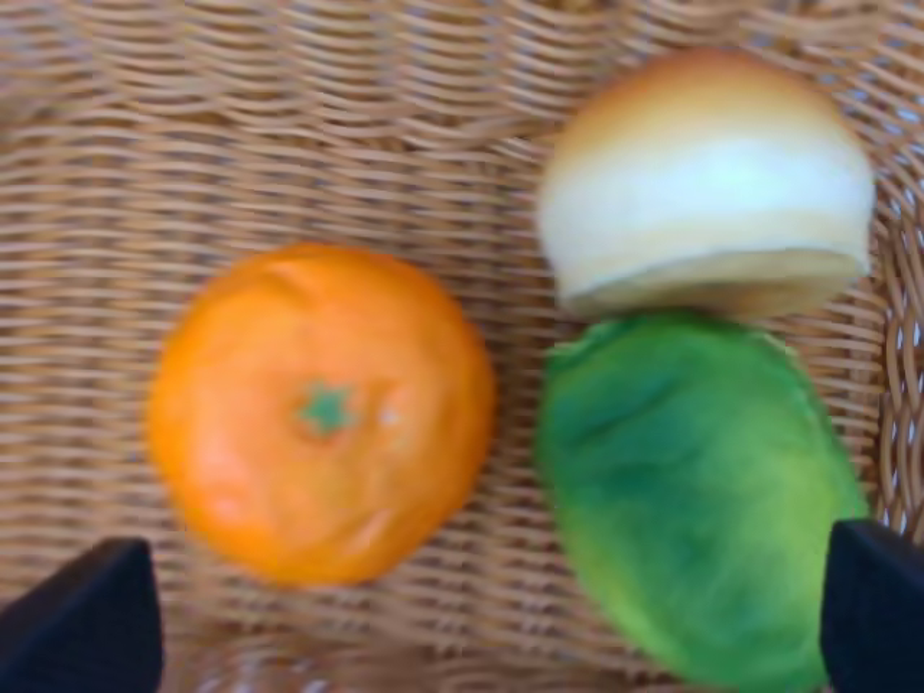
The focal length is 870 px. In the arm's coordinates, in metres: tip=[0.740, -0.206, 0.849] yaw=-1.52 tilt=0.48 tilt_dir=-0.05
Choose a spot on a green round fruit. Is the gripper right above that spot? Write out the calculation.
Green round fruit: at (698, 472)
Where the gripper would land: (457, 508)
Offset right in the image ≈ 0.042 m
Offset up in the image ≈ 0.012 m
Image right, in the arm's axes = (cos(yaw), sin(yaw)) = (cos(-1.52), sin(-1.52)) = (0.051, -0.999)
Image up, in the arm's axes = (-sin(yaw), cos(yaw)) = (0.999, 0.051)
Move = offset right × image right + offset up × image up = 0.042 × (0.051, -0.999) + 0.012 × (0.999, 0.051) = (0.014, -0.041) m
Goal = tip + move = (0.740, -0.206) + (0.014, -0.041) = (0.754, -0.247) m
Length of the move = √(0.014² + (-0.041)²) = 0.043 m
Lined up (within 0.02 m)? 0.043 ≥ 0.02, so no
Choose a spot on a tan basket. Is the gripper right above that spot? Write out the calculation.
Tan basket: at (188, 136)
Where the gripper would land: (457, 508)
Offset right in the image ≈ -0.068 m
Offset up in the image ≈ 0.096 m
Image right, in the arm's axes = (cos(yaw), sin(yaw)) = (cos(-1.52), sin(-1.52)) = (0.051, -0.999)
Image up, in the arm's axes = (-sin(yaw), cos(yaw)) = (0.999, 0.051)
Move = offset right × image right + offset up × image up = -0.068 × (0.051, -0.999) + 0.096 × (0.999, 0.051) = (0.092, 0.073) m
Goal = tip + move = (0.740, -0.206) + (0.092, 0.073) = (0.832, -0.133) m
Length of the move = √(0.092² + 0.073²) = 0.117 m
Lined up (within 0.02 m)? 0.117 ≥ 0.02, so no
